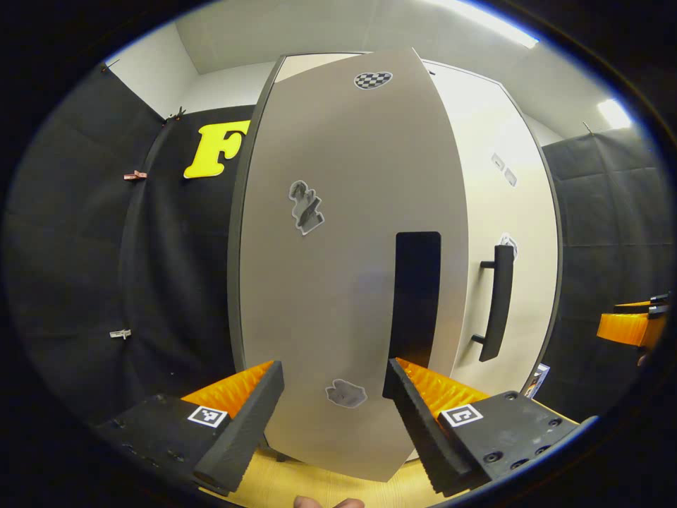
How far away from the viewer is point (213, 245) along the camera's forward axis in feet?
2.41

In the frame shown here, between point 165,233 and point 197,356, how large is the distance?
56.9cm

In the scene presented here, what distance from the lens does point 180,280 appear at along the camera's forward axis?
0.69 metres

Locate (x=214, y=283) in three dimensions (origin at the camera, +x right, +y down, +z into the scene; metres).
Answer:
(-0.452, 0.123, 0.730)

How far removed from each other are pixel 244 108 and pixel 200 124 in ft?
0.73

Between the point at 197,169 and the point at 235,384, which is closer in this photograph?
the point at 235,384

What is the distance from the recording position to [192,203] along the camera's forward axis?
71.7cm

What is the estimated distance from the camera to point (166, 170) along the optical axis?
68.3 centimetres

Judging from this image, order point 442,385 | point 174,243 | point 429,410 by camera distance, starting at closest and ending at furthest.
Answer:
point 429,410
point 442,385
point 174,243

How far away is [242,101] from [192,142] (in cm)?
34.3

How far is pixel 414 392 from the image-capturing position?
0.09m

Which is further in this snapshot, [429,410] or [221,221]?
[221,221]

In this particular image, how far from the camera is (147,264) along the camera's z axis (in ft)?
2.14

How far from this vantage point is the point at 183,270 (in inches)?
27.59

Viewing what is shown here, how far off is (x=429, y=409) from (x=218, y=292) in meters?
0.82

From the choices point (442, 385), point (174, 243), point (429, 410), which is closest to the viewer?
point (429, 410)

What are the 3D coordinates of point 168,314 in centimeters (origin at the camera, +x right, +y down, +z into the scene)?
(-66.4, 26.5, 67.0)

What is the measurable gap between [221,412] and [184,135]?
1147mm

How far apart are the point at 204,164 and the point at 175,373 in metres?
1.01

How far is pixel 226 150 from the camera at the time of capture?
0.75 metres

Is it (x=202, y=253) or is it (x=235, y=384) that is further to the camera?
(x=202, y=253)

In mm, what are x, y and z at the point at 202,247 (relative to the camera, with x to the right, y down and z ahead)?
(-500, -30, 724)

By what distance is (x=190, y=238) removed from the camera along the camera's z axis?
0.71 metres
